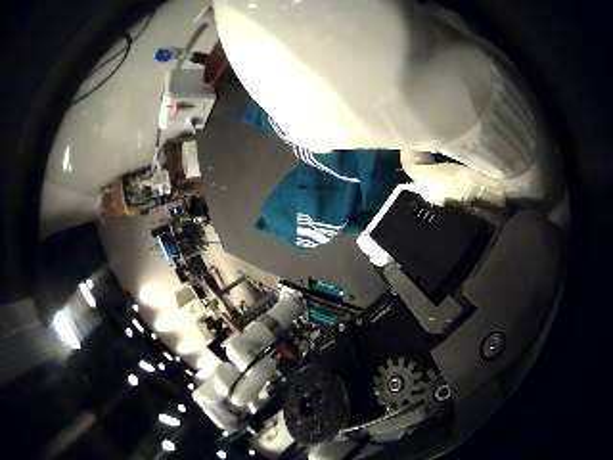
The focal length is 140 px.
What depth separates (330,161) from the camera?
0.451 ft

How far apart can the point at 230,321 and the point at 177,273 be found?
3973mm

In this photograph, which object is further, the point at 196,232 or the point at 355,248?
the point at 196,232

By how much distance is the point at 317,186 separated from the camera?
0.592 feet

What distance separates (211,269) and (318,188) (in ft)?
16.268

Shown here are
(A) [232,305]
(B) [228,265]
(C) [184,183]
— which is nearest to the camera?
(C) [184,183]

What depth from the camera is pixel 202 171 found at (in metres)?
0.540

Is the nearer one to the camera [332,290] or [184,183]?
[332,290]

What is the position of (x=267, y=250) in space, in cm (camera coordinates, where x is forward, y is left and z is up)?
(42.0, 11.4, -6.8)

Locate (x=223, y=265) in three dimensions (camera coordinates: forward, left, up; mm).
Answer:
(3197, 2023, -935)

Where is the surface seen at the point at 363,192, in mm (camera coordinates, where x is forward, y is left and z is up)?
(149, -63, 38)

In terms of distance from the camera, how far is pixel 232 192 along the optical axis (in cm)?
43.0

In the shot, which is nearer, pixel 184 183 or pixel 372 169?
pixel 372 169

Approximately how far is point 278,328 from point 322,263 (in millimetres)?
325

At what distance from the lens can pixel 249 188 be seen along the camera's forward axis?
1.215 feet

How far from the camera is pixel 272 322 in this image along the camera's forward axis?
43.7cm

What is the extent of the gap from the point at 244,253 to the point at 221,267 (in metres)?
3.579

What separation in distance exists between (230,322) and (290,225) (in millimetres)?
1958

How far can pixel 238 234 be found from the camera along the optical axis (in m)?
0.501

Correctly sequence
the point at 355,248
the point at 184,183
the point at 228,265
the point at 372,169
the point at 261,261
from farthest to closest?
the point at 228,265 > the point at 184,183 > the point at 261,261 > the point at 355,248 > the point at 372,169

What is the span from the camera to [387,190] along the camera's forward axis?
14.4 centimetres

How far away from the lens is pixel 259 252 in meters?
0.453

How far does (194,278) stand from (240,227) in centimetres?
494.3
